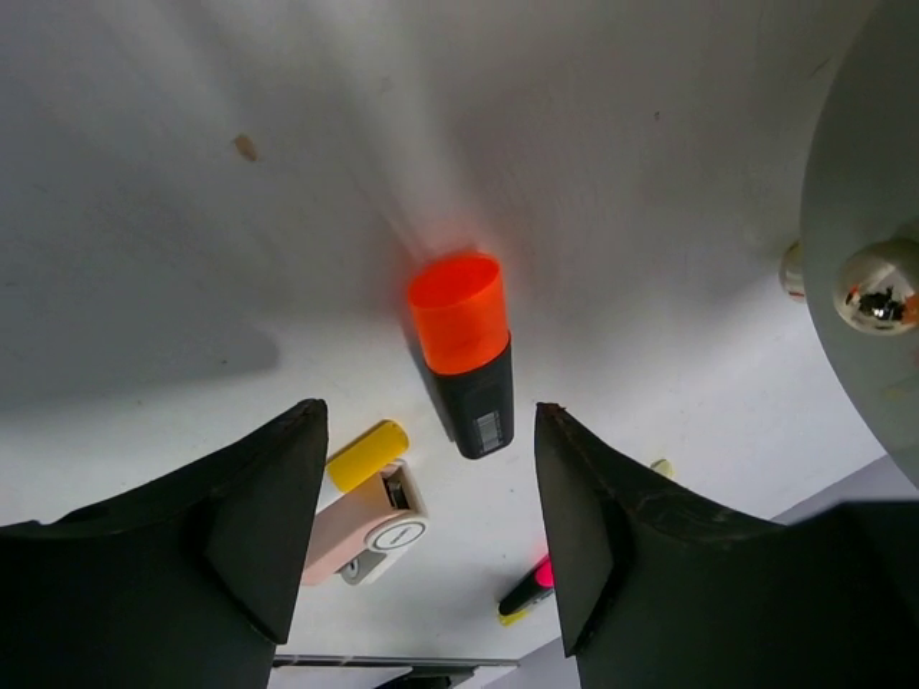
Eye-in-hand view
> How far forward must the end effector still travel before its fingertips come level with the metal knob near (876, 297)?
1.3 centimeters
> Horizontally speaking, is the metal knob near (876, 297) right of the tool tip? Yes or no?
yes
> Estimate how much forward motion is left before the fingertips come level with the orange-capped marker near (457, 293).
2.3 centimeters
